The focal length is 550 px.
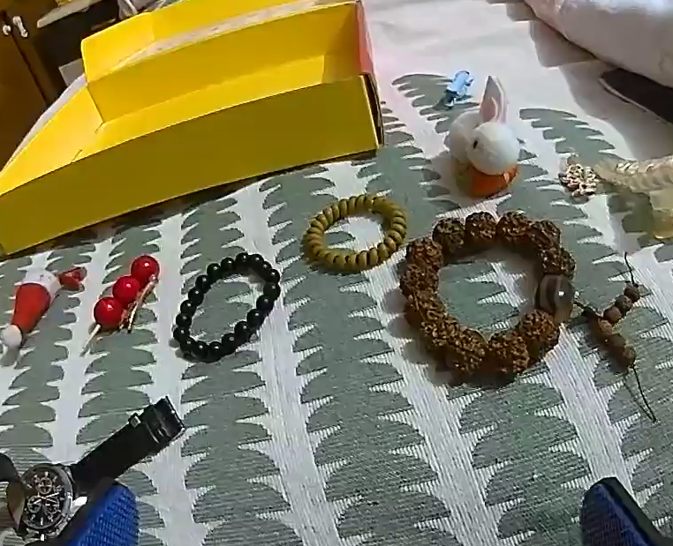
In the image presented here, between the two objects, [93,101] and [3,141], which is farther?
[3,141]

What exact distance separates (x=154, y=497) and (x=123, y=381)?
7.7 centimetres

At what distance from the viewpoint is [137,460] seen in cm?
24.1

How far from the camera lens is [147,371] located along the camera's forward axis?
0.289m

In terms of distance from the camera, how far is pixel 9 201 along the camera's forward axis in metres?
0.378

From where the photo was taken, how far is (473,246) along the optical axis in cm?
28.5

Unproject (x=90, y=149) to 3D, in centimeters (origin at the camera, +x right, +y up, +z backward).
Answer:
(-26.4, 13.8, -53.9)

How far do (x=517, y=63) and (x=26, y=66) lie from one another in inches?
69.48

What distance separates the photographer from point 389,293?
11.16 inches

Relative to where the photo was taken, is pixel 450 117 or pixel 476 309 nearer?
pixel 476 309

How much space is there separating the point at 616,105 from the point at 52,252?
1.552ft

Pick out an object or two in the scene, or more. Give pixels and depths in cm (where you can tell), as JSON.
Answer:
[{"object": "rabbit clip", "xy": [487, 141], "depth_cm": 28.7}, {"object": "brown bracelet", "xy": [487, 294]}, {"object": "watch", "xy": [42, 488], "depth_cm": 22.5}, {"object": "beaded tassel", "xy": [616, 320], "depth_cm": 22.7}]

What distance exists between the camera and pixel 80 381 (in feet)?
0.961

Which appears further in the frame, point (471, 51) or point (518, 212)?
point (471, 51)

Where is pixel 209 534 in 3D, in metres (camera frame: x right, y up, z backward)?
(-0.058, -0.116, -0.221)

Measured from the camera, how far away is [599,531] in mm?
93

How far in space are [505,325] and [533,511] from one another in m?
0.087

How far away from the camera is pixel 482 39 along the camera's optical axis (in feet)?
1.637
